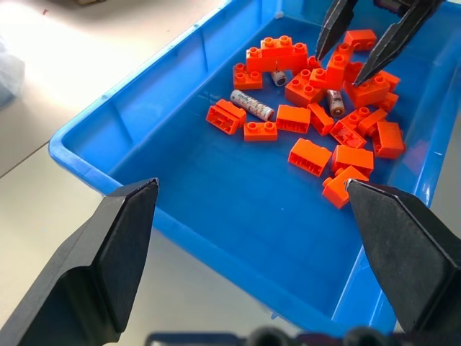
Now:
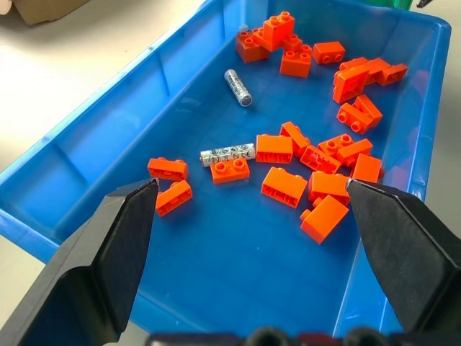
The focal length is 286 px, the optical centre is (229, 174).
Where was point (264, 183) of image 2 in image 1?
[292, 151]
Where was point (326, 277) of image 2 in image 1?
[343, 237]
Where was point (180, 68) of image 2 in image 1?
[219, 47]
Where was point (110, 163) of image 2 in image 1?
[153, 127]
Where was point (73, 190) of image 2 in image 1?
[121, 146]
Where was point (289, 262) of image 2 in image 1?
[310, 222]
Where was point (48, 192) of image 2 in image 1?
[102, 145]
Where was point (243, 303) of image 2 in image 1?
[266, 253]
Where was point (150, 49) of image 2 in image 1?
[195, 26]
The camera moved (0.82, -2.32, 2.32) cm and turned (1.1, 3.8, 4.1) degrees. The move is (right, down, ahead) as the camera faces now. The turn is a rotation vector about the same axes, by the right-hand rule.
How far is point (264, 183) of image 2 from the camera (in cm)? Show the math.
Match in image 1: (292, 151)
Lens distortion: small
Corrected for the turn = (292, 151) rotated by (-1.1, -3.8, -4.1) degrees = (271, 153)
Disparity in y = 153 - 183 = -30 px
Pixels from centre = 153 - 174 = -21 px
Depth = (focal length · move down - pixels from centre · move ahead) / disparity = (286 · (-2.32) - (-21) · 2.32) / (-30) = (-663.52 - (-48.72)) / (-30) = -614.8 / (-30) = 20.5 cm
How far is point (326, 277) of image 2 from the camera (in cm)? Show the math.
Match in image 1: (343, 237)
Lens distortion: small
Corrected for the turn = (343, 237) rotated by (-1.1, -3.8, -4.1) degrees = (326, 234)
Disparity in y = 234 - 277 = -43 px
Pixels from centre = 234 - 174 = 60 px
Depth = (focal length · move down - pixels from centre · move ahead) / disparity = (286 · (-2.32) - 60 · 2.32) / (-43) = (-663.52 - 139.2) / (-43) = -802.72 / (-43) = 18.7 cm
